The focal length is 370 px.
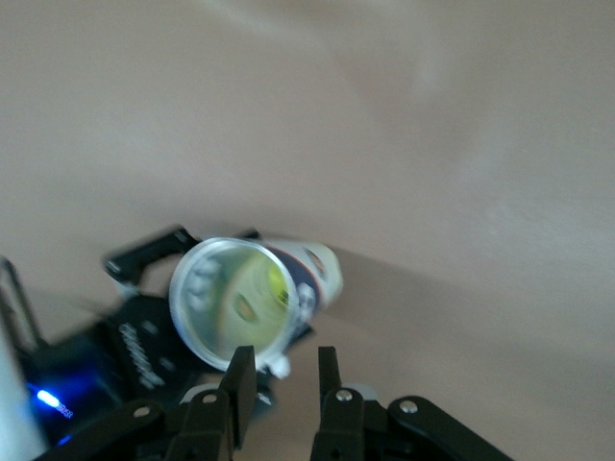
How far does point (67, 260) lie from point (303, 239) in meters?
0.306

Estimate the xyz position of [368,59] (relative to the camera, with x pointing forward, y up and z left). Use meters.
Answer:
(0.394, 0.184, -0.062)

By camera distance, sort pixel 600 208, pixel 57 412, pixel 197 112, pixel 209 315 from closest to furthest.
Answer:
1. pixel 57 412
2. pixel 209 315
3. pixel 600 208
4. pixel 197 112

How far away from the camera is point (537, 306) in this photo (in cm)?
37.0

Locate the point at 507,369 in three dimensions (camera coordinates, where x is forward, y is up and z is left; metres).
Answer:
(0.377, -0.140, -0.202)

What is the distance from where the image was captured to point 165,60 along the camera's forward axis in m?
0.437

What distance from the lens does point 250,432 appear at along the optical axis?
0.423 metres

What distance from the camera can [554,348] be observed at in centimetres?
36.8

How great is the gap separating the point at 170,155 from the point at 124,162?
0.062m

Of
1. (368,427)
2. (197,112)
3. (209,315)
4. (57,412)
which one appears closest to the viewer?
(368,427)

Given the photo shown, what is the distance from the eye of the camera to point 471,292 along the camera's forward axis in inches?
15.01

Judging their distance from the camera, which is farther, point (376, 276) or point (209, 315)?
point (376, 276)

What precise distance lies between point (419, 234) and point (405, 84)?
0.158m

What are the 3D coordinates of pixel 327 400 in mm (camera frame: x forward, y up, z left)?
(115, -52, -5)

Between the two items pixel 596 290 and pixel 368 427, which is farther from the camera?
pixel 596 290

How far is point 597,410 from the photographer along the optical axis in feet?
1.189

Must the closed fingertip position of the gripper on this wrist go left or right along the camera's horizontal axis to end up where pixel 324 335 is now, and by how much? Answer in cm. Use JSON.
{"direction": "right", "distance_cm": 2.7}

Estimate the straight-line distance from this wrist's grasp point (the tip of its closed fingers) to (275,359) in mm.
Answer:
70

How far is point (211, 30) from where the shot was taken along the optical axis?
425 millimetres

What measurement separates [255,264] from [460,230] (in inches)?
9.23

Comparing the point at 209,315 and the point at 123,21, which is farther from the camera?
the point at 123,21

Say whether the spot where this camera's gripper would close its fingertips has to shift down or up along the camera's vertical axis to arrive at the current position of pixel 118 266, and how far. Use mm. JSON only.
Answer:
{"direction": "up", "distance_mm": 37}

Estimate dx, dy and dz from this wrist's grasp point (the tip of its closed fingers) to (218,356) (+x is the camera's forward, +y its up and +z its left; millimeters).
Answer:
(56, -14, 43)

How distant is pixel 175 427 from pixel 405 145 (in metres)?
0.347

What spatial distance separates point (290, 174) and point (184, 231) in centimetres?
17.7

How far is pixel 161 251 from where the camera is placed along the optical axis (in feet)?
0.833

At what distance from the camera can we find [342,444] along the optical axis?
0.087 m
